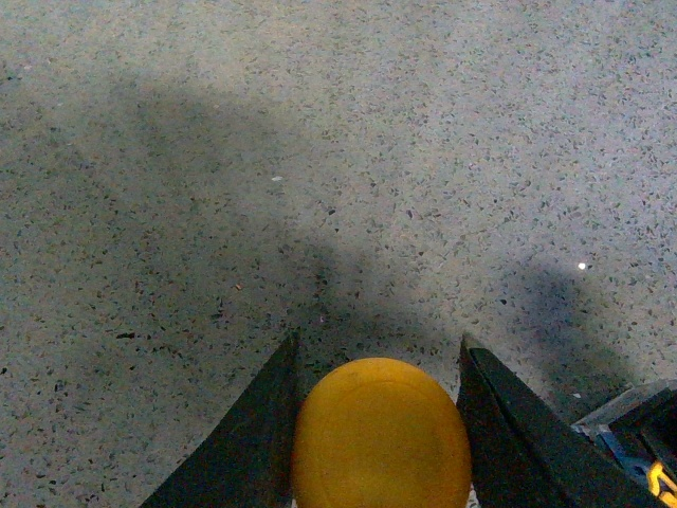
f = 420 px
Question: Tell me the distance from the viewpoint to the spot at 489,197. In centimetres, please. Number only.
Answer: 19.3

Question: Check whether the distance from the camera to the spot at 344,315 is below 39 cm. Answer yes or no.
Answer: yes

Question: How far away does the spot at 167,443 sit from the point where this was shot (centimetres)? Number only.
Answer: 14.9

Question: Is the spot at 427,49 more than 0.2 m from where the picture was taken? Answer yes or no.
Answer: yes

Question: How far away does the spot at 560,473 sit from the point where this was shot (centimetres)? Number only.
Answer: 6.1

